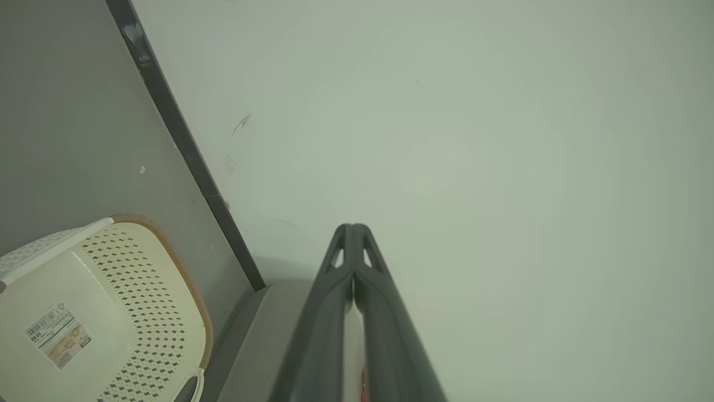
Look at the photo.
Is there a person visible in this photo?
No, there is not.

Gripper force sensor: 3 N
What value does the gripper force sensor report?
The gripper force sensor reports 3 N.

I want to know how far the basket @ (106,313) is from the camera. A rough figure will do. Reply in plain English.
Roughly 420 mm.

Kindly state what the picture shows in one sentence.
The picture shows a gripper in front of a pale surface, with a light-coloured perforated basket at the lower left.

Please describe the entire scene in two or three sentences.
A pale, largely empty surface with a few scuff marks fills most of the view, bordered on the left by a dark strip and a grey area. A cream-coloured perforated basket with a printed label lies at the lower left. The dark, closed fingers of a gripper extend upward from the bottom of the image.

